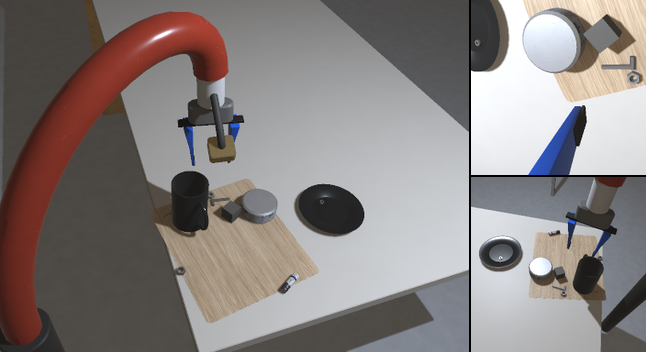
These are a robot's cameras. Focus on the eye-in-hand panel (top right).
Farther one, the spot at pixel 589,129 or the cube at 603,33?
spot at pixel 589,129
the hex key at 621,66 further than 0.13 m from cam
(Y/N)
Y
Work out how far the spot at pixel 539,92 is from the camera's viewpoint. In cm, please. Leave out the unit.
34.8
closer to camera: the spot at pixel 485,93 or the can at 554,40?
can at 554,40
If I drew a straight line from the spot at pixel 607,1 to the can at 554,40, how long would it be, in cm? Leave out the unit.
8.3
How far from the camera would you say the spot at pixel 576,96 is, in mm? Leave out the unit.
323
